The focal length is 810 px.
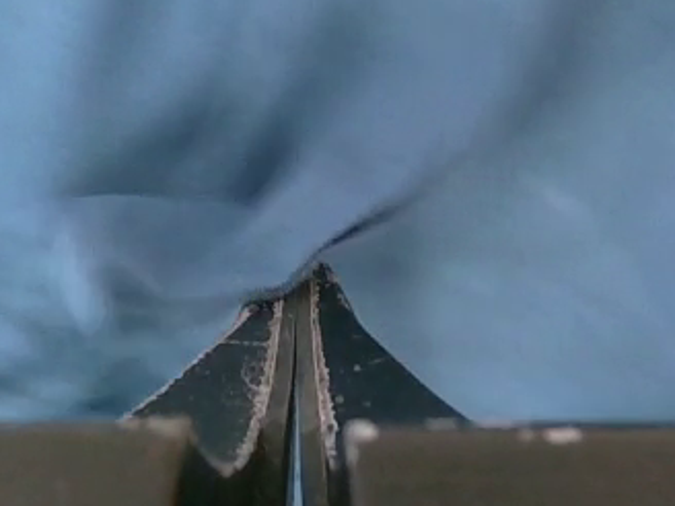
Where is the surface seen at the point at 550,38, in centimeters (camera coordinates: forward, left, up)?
(15.3, -4.1, 4.2)

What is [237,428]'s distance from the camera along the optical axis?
0.252ft

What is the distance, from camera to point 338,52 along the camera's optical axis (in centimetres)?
15.3

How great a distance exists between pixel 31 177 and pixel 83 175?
0.01 m

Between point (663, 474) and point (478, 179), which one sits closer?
point (663, 474)

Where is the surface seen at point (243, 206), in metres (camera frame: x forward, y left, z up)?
(0.164, 0.019, 0.010)

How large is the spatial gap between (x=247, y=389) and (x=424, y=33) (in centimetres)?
8.8

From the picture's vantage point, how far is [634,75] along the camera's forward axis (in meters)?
0.16

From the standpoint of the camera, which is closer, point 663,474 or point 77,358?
point 663,474

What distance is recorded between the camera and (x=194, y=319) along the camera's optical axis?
0.547ft

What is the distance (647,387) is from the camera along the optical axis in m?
0.17

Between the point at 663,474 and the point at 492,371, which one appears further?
the point at 492,371

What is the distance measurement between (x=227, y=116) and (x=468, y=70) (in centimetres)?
4.8

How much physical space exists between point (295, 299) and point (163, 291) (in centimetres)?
5.0

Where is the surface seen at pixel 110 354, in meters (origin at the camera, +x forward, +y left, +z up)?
(0.170, 0.048, -0.021)

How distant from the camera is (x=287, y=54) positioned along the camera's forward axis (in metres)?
0.15

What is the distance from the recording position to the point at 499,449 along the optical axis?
0.113 feet

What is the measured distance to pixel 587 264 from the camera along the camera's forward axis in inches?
6.56

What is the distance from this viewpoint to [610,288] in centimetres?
16.7

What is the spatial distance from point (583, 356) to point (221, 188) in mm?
82

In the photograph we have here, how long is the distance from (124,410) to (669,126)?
0.13 meters
